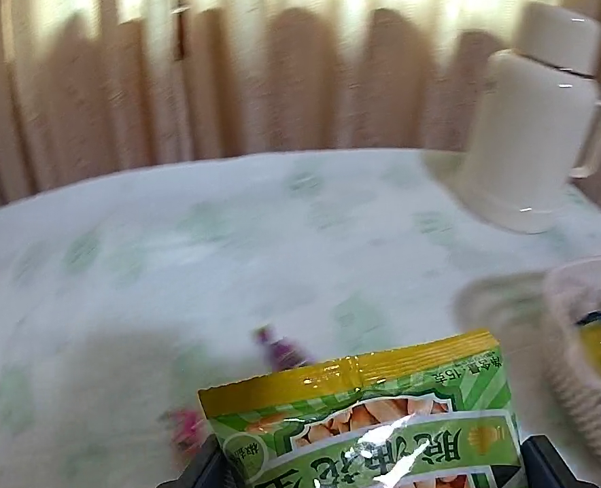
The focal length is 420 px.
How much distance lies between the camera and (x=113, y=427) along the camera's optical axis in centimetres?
23.0

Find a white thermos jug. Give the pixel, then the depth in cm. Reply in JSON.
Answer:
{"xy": [537, 117], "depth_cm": 33.9}

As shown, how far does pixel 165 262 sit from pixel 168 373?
4.66 inches

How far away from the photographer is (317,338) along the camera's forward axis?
286mm

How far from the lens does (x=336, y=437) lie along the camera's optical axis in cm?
9.3

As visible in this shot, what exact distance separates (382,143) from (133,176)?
71.8 centimetres

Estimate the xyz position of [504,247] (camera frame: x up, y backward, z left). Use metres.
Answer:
(0.002, -0.377, -0.198)

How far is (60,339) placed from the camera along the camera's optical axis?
0.941 feet

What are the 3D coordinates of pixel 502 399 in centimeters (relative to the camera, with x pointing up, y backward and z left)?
(-4.1, -9.7, -5.4)

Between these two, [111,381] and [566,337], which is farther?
[111,381]

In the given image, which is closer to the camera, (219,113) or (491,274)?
(491,274)

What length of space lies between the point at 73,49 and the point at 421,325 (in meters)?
0.858

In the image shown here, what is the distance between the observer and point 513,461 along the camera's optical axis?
86 mm

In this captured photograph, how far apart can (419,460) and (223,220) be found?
13.33 inches

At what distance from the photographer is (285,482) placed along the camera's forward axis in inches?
3.47

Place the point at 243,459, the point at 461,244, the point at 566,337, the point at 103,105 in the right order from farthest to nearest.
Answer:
1. the point at 103,105
2. the point at 461,244
3. the point at 566,337
4. the point at 243,459

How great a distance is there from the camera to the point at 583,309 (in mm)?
263

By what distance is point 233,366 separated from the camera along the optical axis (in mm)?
268
